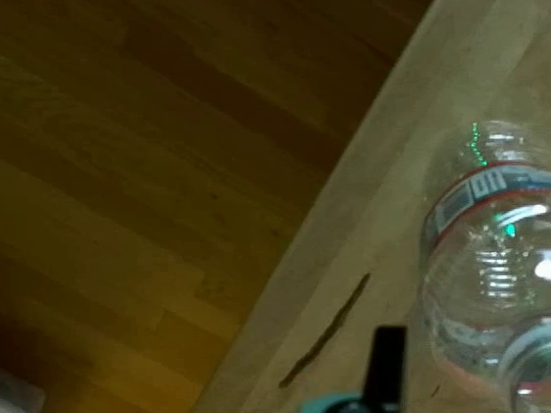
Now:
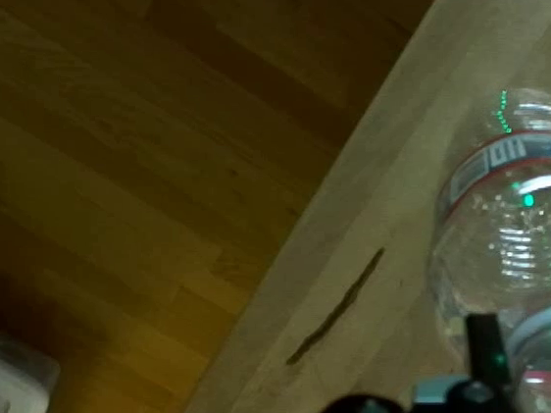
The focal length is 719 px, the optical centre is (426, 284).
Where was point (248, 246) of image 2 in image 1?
[231, 268]
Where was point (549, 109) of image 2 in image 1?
[519, 139]
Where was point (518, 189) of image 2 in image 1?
[501, 220]
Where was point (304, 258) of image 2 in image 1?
[294, 285]
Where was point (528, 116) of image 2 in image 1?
[501, 147]
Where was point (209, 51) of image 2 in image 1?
[187, 77]
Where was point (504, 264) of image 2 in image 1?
[489, 287]
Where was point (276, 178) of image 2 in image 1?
[258, 200]
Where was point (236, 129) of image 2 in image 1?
[217, 153]
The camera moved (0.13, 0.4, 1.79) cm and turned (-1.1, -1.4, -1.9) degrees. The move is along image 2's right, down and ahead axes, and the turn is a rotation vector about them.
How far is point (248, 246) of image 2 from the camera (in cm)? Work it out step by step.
Same point in image 1: (231, 268)
Lens distortion: small
With the camera's turn undone = (231, 268) rotated by (1.1, 1.4, 1.9) degrees = (250, 248)
Disparity in x = 250 − 248 = 2 px, too small to triangulate
Depth by eye ≈ 134.9 cm
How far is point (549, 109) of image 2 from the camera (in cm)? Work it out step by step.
Same point in image 1: (519, 139)
Lens distortion: small
With the camera's turn undone = (519, 139) rotated by (1.1, 1.4, 1.9) degrees = (542, 128)
Disparity in y = 128 − 109 = 19 px
Pixels from centre = 128 − 284 = -156 px
Depth = (focal length × move down − pixels from centre × move ahead) / disparity = (719 × 0.4 − (-156) × 1.79) / 19 = (287.6 − (-279.24)) / 19 = 566.84 / 19 = 29.8 cm
